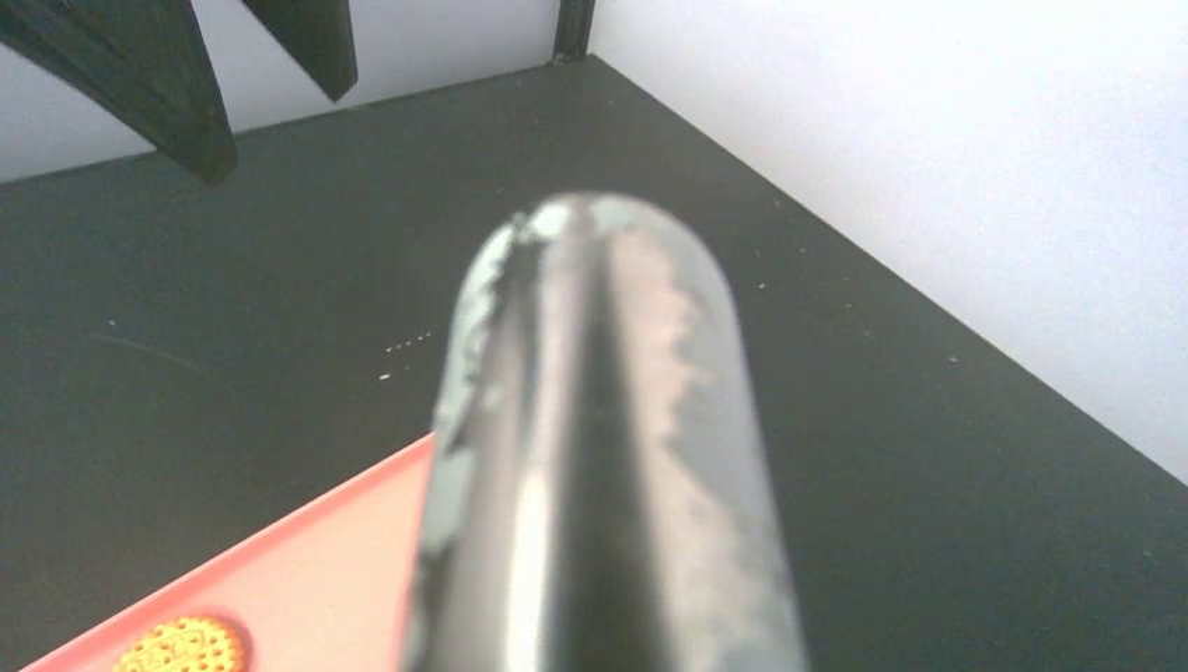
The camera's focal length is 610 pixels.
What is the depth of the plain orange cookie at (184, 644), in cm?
23.0
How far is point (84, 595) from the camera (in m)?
0.26
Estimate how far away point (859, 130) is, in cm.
52.3
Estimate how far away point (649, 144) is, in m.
0.58
